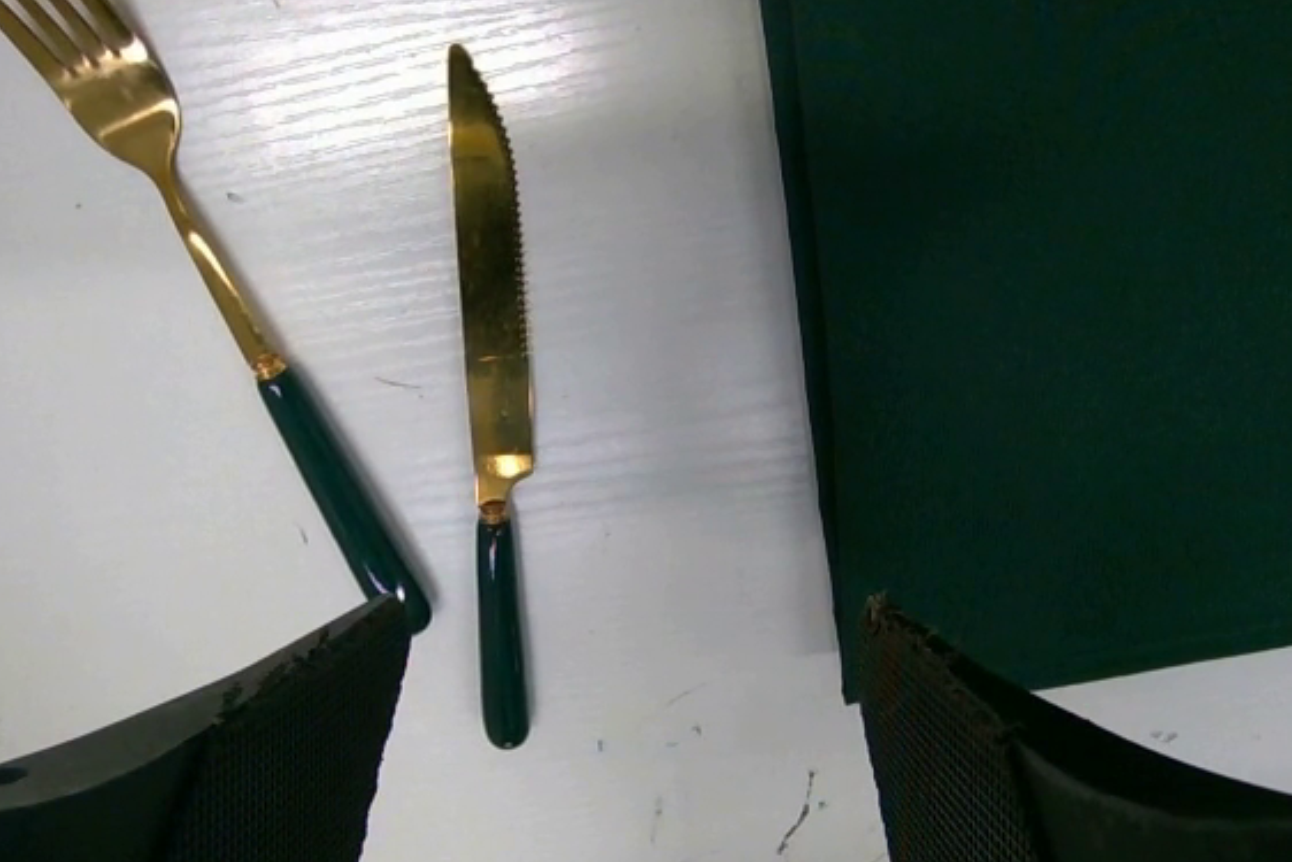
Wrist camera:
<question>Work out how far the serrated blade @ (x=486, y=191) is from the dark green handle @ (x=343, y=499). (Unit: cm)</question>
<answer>Straight line: 9.0 cm.</answer>
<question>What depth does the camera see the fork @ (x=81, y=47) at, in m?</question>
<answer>Around 0.191 m.</answer>
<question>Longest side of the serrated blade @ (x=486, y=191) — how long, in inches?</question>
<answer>About 4.1 in.</answer>
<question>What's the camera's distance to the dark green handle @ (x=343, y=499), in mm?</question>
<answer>It's about 241 mm away.</answer>
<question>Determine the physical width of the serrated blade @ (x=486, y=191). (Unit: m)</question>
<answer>0.015 m</answer>
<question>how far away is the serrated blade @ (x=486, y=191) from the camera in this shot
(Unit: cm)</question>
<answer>Approximately 20.9 cm.</answer>
